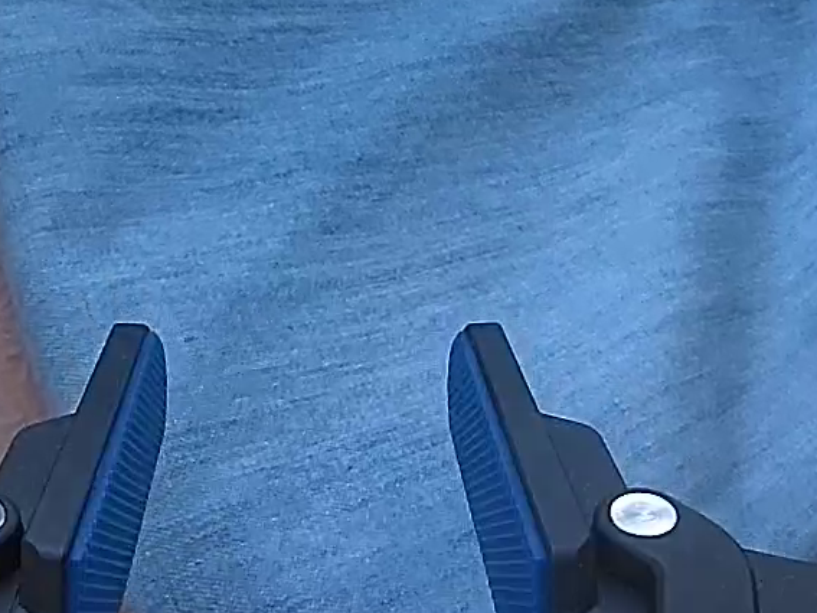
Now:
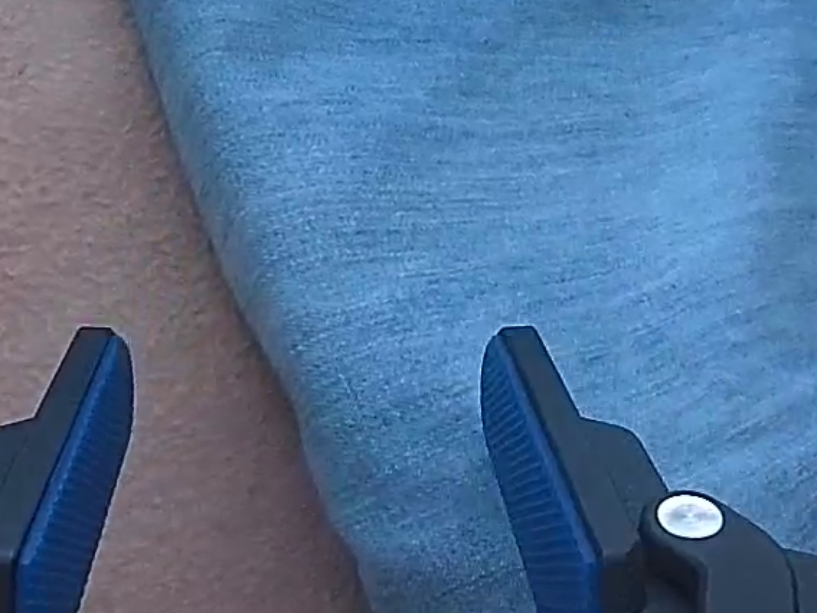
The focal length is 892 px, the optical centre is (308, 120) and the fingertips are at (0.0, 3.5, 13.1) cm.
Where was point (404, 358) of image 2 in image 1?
[235, 572]
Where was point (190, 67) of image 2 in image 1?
[18, 249]
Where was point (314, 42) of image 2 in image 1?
[153, 202]
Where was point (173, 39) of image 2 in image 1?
[3, 215]
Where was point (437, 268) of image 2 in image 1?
[280, 459]
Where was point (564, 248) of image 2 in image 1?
[437, 405]
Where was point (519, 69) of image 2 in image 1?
[395, 191]
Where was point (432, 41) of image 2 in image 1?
[295, 171]
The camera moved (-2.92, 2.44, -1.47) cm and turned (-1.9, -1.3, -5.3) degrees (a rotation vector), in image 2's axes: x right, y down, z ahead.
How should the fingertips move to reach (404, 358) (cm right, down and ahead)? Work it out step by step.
Match in image 1: (235, 572)
Lens distortion: large, but it mostly cancels out here
With the camera's turn undone = (235, 572) rotated by (1.9, 1.3, 5.3) degrees = (217, 527)
Parallax in x = 217 − 404 = -187 px
Pixels from centre = 217 − 308 = -91 px
Depth = (focal length × move right − pixels from centre × move ahead) ÷ parallax = (892 × (-2.92) − (-91) × (-1.47)) ÷ (-187) = (-2604.64 − 133.77) ÷ (-187) = -2738.41 ÷ (-187) = 14.6 cm
Right of the camera = (x − centre x) × depth ÷ focal length = (404 − 308) × 14.6 ÷ 892 = 1.6 cm
Down from the camera = (y − centre y) × depth ÷ focal length = (358 − 120) × 14.6 ÷ 892 = 3.9 cm
Offset = (right, down, depth) − fingertips = (1.6, 3.9, 14.6) − (0.0, 3.5, 13.1) = (1.6, 0.4, 1.5) cm
Between the fingers? maybe
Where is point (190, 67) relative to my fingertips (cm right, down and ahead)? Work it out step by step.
Match in image 1: (18, 249)
Lens distortion: small
With the camera's turn undone = (18, 249) rotated by (1.9, 1.3, 5.3) degrees = (32, 192)
Parallax in x = 32 − 190 = -158 px
Pixels from centre = 32 − 308 = -276 px
Depth = (focal length × move right − pixels from centre × move ahead) ÷ parallax = (892 × (-2.92) − (-276) × (-1.47)) ÷ (-158) = (-2604.64 − 405.72) ÷ (-158) = -3010.36 ÷ (-158) = 19.1 cm
Right of the camera = (x − centre x) × depth ÷ focal length = (190 − 308) × 19.1 ÷ 892 = -2.5 cm
Down from the camera = (y − centre y) × depth ÷ focal length = (67 − 120) × 19.1 ÷ 892 = -1.1 cm
Offset = (right, down, depth) − fingertips = (-2.5, -1.1, 19.1) − (0.0, 3.5, 13.1) = (-2.5, -4.6, 6.0) cm
Between the fingers? no
